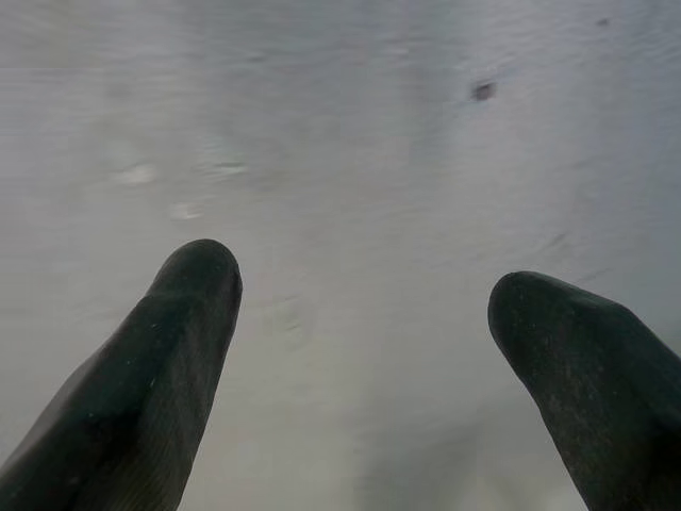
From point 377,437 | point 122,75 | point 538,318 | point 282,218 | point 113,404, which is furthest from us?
point 377,437

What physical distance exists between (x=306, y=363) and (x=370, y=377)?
37 millimetres

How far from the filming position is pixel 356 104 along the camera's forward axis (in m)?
0.16

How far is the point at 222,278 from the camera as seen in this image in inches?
3.63

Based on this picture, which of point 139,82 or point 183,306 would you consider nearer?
point 183,306

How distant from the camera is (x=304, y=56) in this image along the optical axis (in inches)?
5.72

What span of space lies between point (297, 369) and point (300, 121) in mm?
144

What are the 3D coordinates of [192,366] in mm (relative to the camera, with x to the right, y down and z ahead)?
(-25, 18, 70)

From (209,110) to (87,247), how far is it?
90mm

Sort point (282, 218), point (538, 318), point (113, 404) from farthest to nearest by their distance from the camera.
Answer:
point (282, 218) > point (538, 318) > point (113, 404)

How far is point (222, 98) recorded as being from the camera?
153 mm

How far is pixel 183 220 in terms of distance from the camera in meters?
0.18

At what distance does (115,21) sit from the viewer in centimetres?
13.9

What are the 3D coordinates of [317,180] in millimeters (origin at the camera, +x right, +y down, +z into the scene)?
(-10, -29, 174)

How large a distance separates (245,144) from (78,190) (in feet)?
0.24

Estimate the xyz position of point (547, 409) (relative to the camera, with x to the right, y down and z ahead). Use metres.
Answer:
(0.039, 0.030, 0.082)

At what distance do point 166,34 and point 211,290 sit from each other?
102mm

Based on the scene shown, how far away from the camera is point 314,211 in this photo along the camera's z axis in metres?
0.18

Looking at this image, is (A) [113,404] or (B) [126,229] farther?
(B) [126,229]

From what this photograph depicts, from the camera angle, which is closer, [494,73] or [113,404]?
[113,404]

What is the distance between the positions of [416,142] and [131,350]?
0.13 m

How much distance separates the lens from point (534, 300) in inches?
3.47

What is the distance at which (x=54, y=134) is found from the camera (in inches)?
6.39
